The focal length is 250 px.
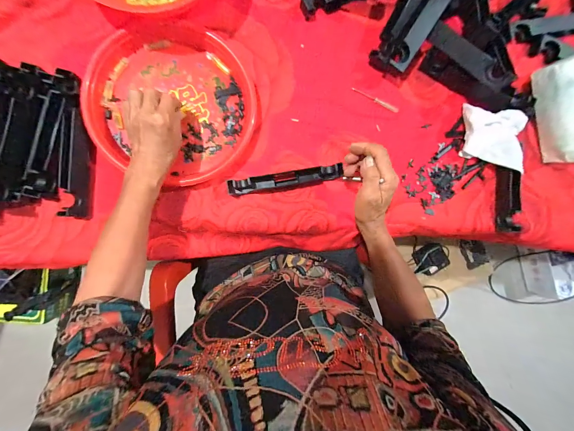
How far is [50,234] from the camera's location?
391 millimetres

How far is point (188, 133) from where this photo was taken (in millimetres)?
417

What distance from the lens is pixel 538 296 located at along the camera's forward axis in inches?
38.36

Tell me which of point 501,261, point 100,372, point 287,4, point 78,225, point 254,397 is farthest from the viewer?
point 501,261

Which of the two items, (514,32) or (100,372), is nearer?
(100,372)

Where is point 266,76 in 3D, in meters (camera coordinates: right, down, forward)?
(-0.036, -0.241, 0.431)

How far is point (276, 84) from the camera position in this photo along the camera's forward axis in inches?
17.14

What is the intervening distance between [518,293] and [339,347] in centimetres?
123.6

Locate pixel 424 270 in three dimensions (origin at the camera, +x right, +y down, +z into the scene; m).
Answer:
(0.419, 0.168, 0.755)

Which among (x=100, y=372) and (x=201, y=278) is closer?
(x=100, y=372)

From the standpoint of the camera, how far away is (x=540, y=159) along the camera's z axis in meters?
0.471

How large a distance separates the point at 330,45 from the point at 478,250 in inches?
30.15

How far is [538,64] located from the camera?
18.48 inches

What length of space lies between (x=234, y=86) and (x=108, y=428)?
0.454 m

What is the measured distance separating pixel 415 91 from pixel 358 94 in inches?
3.96

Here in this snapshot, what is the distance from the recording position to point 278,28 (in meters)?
0.439

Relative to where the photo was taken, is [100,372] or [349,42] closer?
[100,372]

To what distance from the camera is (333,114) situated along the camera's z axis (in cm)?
45.0

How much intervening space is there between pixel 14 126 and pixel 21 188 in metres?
0.088

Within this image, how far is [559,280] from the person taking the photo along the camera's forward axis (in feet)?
3.029

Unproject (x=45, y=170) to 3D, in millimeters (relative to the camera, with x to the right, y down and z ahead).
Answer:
(-371, -69, 381)

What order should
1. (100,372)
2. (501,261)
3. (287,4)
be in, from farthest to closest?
(501,261) > (287,4) > (100,372)

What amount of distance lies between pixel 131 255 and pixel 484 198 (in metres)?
0.611
